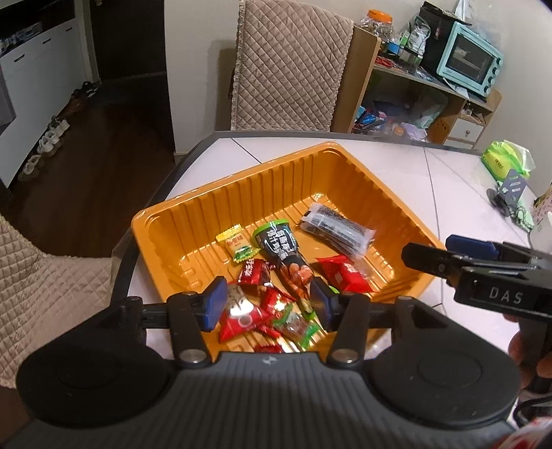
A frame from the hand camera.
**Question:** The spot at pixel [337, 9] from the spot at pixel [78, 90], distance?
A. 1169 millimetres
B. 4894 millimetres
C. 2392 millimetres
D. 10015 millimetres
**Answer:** C.

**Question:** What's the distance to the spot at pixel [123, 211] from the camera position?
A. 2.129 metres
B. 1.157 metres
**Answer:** B.

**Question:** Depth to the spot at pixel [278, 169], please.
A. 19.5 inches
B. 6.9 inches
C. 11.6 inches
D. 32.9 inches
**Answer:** C.

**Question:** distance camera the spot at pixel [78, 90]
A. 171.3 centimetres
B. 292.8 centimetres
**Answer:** A.

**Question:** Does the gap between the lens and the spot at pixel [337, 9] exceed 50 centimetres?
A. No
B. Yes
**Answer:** B.

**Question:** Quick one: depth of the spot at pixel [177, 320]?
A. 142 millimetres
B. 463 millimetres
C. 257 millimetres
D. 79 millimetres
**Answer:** D.

